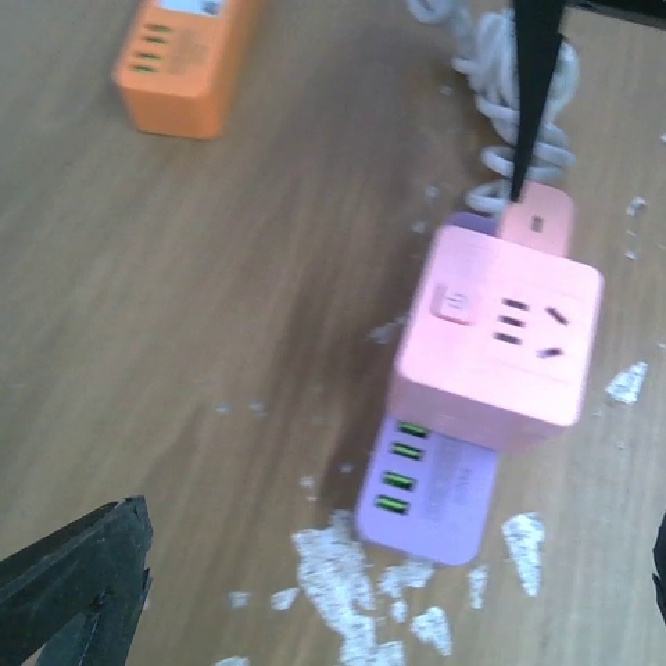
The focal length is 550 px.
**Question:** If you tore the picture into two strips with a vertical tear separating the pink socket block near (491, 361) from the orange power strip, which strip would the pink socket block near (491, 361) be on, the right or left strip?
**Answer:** Right

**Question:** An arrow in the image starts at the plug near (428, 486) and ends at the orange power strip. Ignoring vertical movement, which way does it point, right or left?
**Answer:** Left

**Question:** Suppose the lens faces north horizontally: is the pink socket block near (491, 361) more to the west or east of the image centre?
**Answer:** East

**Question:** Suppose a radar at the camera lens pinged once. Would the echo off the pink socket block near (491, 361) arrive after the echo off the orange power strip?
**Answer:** No

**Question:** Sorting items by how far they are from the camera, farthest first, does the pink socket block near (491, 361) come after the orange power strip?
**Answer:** Yes

